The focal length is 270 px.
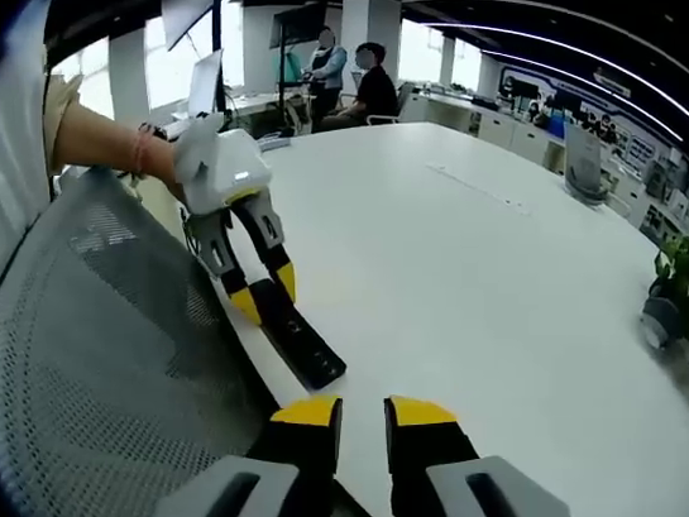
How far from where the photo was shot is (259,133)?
2.261 meters

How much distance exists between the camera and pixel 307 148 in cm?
78.5

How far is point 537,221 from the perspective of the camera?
0.474m

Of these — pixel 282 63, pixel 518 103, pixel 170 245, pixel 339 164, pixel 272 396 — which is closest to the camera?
pixel 272 396

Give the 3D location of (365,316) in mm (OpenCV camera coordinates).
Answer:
(24, 65, 294)

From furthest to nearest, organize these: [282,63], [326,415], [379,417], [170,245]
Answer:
[282,63], [170,245], [379,417], [326,415]

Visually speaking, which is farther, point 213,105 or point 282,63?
point 282,63

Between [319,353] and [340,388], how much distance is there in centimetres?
4.0

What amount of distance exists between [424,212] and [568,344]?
33.4cm

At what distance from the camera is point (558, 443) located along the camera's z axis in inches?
5.98

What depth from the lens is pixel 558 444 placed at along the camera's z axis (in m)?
0.151

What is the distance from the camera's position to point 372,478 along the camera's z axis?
0.160 meters

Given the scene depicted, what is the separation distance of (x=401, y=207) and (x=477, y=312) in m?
0.256

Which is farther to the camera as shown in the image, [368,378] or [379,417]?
[368,378]

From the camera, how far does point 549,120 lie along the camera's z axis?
2165 mm

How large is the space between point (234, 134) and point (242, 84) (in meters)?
4.737

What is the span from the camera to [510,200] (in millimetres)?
540

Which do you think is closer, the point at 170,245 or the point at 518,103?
the point at 170,245

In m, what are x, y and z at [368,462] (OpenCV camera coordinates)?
(0.017, 0.168, 0.173)

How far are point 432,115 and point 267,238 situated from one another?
3.444 meters

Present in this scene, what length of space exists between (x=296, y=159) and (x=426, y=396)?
66.5 centimetres

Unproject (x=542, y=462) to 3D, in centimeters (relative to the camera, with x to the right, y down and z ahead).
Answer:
(18.7, 19.3, 14.2)

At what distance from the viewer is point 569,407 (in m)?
0.179
